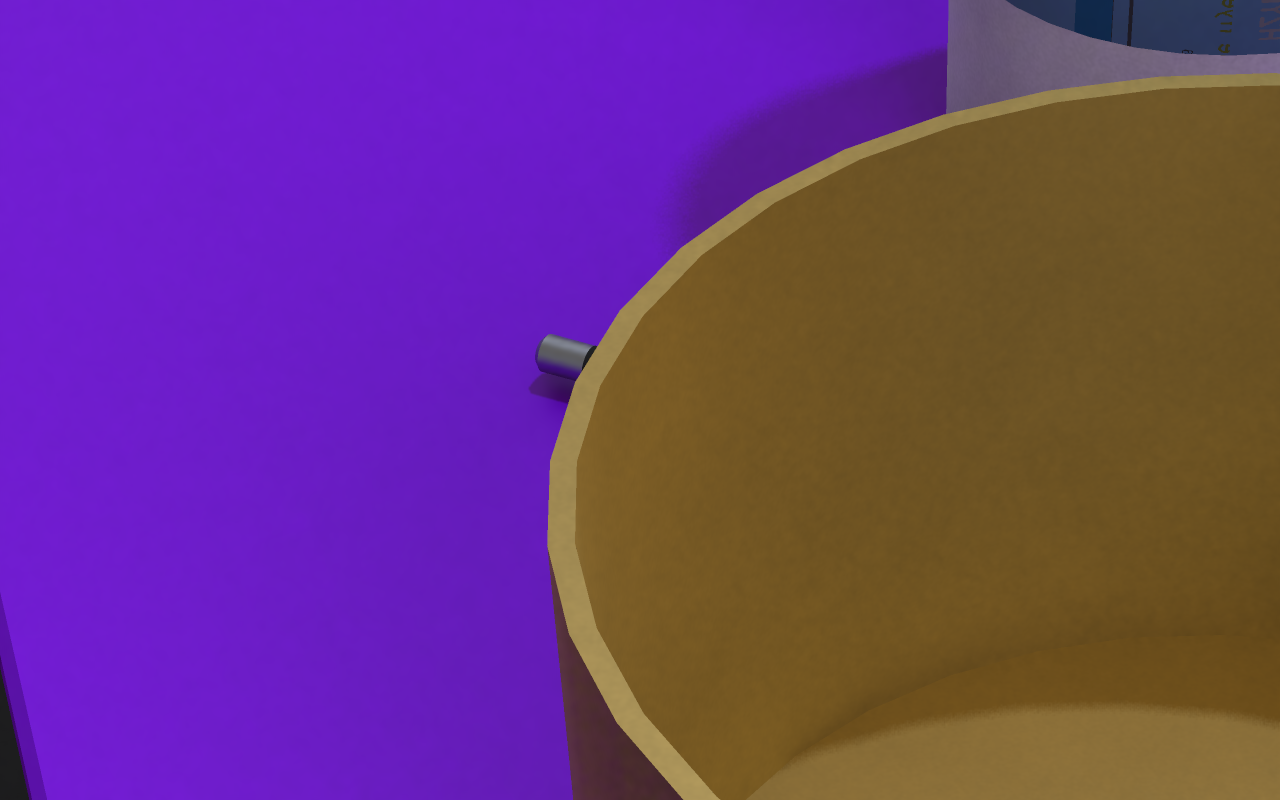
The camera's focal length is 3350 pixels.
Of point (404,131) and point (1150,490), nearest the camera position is point (1150,490).
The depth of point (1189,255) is 44.5 centimeters.
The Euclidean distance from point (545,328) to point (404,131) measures 6.8 centimeters.
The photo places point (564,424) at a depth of 37.8 centimeters.
